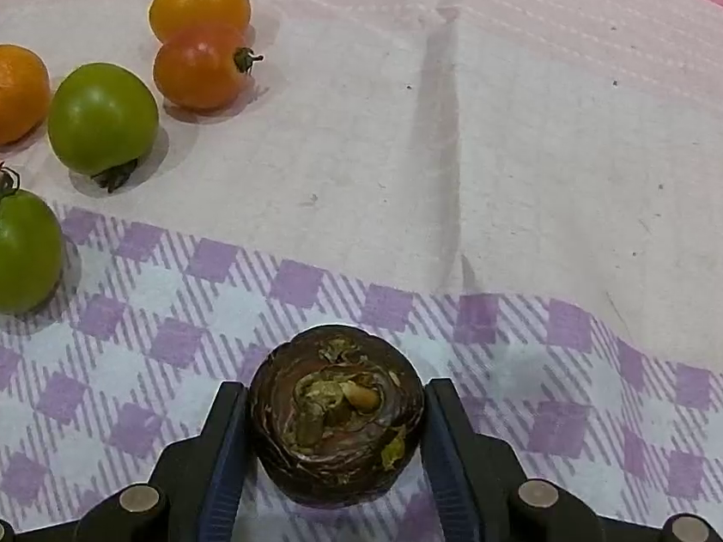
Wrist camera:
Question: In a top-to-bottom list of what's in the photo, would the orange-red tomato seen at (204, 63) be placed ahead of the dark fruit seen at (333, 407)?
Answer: yes

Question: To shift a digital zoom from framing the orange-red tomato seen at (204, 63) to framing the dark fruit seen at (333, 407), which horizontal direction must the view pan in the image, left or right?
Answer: right

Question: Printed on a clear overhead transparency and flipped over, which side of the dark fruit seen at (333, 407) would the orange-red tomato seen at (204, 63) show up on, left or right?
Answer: right

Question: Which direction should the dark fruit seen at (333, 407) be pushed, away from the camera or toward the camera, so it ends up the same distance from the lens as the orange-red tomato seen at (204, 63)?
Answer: away from the camera

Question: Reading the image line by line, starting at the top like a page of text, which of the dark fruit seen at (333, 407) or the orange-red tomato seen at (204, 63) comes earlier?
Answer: the orange-red tomato

